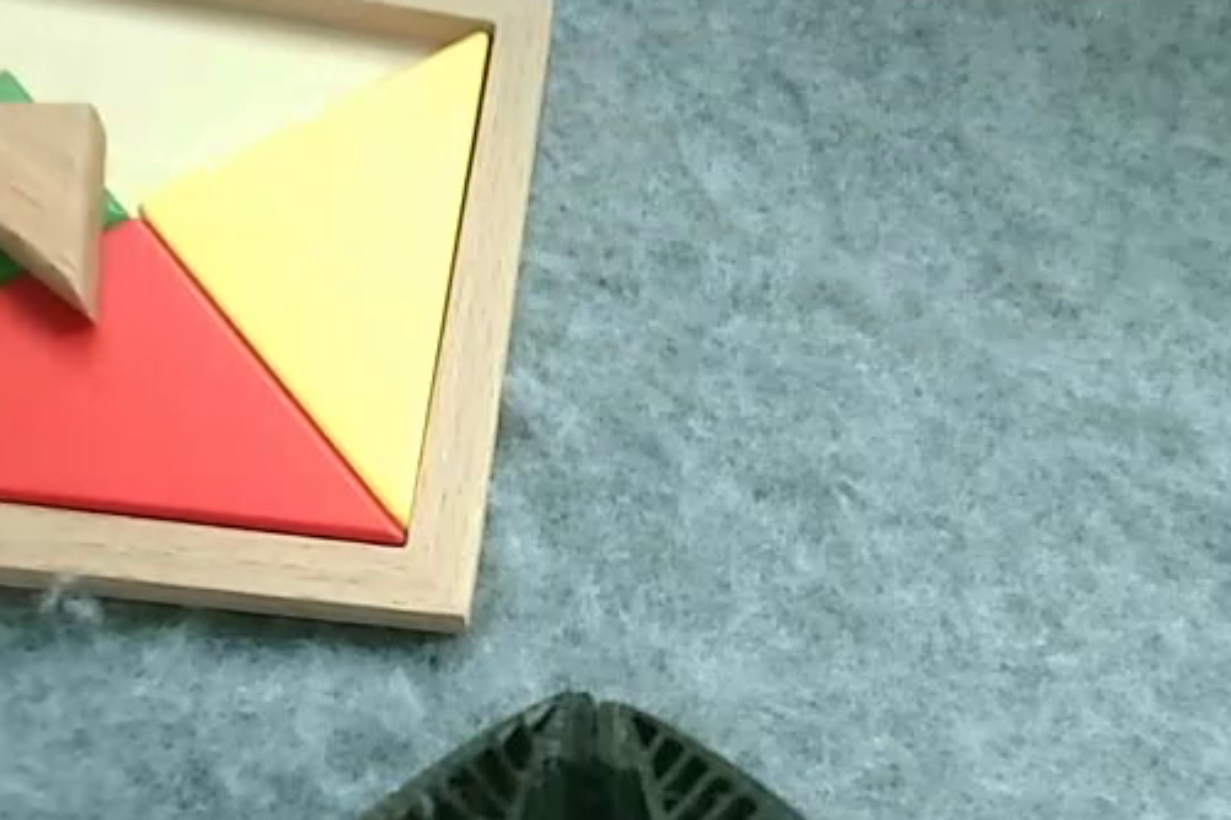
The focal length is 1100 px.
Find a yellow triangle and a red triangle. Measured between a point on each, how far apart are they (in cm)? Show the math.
Yellow triangle: at (320, 239), depth ≈ 17.6 cm
Red triangle: at (133, 416), depth ≈ 16.0 cm
Offset across the image ≈ 3.7 cm
Depth offset = 17.6 − 16.0 = 1.6 cm
Straight-line distance = √(offset across the image² + depth offset²) = √(3.7² + 1.6²) = 4.0 cm
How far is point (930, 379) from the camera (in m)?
0.197
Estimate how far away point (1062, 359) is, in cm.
20.4
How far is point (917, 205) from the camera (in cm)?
21.2
